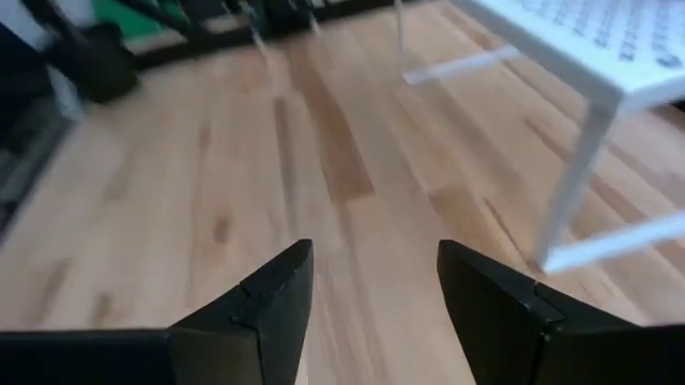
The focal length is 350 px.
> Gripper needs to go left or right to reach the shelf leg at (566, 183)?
Right
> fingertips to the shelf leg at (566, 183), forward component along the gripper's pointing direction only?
4 inches
